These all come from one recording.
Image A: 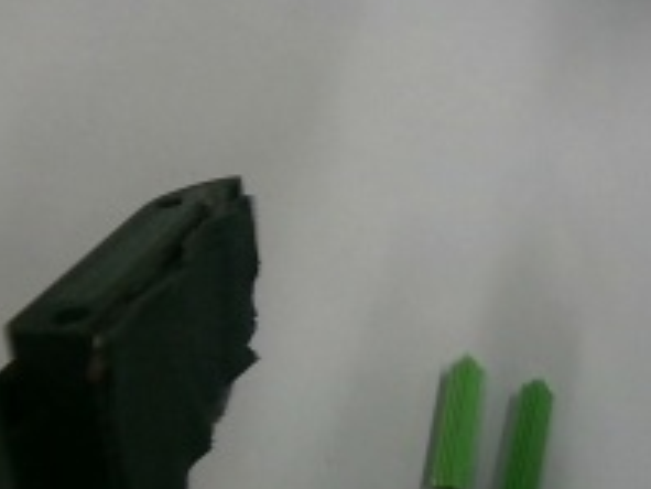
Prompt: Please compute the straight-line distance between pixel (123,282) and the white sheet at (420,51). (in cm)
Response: 12.9cm

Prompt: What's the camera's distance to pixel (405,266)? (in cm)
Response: 15.7cm

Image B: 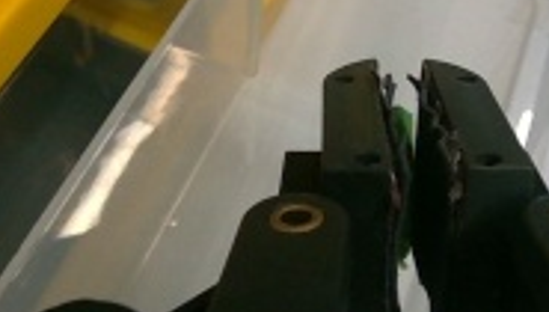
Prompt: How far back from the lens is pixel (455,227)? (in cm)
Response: 7.8cm

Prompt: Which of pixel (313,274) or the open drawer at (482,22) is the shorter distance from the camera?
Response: pixel (313,274)

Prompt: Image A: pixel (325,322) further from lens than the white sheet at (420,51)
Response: no

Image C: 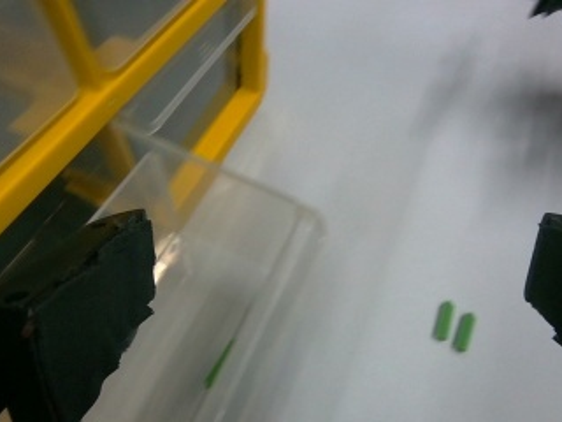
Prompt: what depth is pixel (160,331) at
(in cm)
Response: 21.9cm

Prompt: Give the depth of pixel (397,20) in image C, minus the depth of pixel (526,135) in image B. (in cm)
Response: 27.7cm

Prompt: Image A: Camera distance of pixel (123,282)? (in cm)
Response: 7.7cm

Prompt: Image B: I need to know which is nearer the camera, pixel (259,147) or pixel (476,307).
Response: pixel (476,307)

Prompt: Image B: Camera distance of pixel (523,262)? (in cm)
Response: 7.1cm

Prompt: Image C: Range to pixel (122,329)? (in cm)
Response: 7.7cm

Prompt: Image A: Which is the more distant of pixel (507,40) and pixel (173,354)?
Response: pixel (507,40)

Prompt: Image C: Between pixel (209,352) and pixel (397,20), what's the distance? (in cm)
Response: 36.6cm

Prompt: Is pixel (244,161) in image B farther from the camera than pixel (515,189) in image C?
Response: no

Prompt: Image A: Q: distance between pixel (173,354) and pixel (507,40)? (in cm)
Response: 14.2cm

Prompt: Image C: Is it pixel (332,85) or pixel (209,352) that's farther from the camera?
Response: pixel (332,85)

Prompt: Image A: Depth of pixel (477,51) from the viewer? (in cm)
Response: 18.6cm

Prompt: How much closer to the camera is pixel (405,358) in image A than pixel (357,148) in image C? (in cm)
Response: 15.1cm

